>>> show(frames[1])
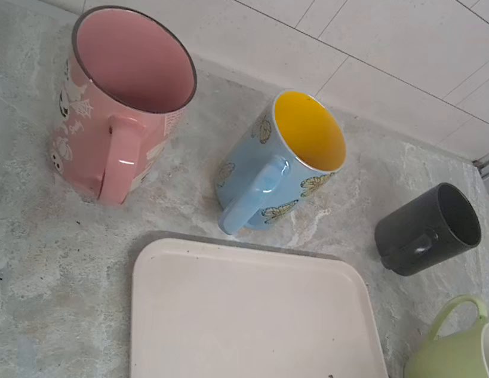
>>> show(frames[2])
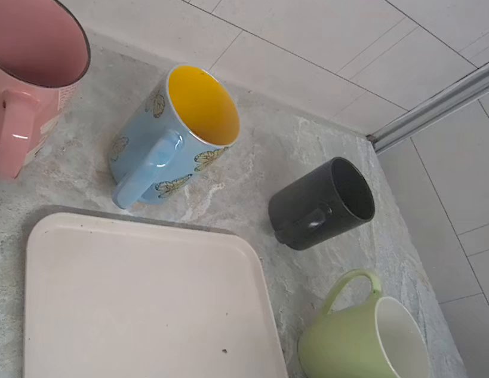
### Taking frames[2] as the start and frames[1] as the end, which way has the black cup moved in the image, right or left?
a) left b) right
b

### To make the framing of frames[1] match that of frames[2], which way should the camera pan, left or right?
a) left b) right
b

